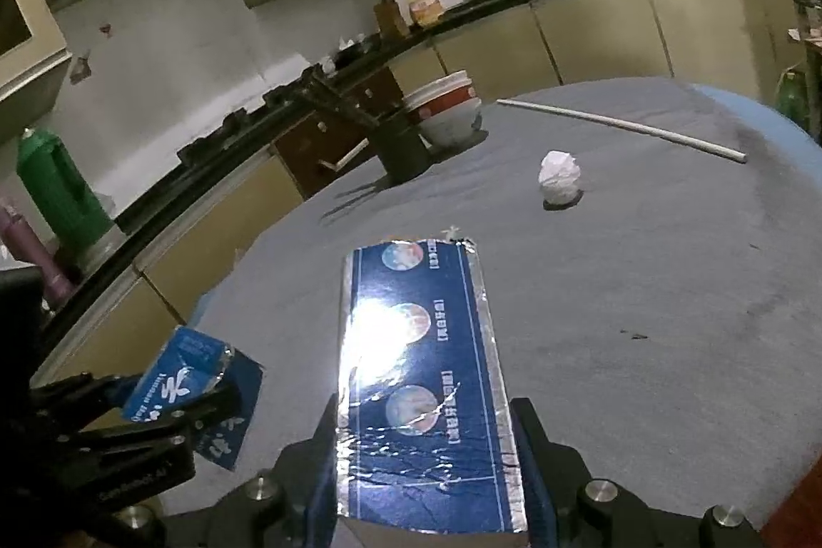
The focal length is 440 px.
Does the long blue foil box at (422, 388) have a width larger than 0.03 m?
yes
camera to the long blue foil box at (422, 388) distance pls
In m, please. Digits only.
0.112
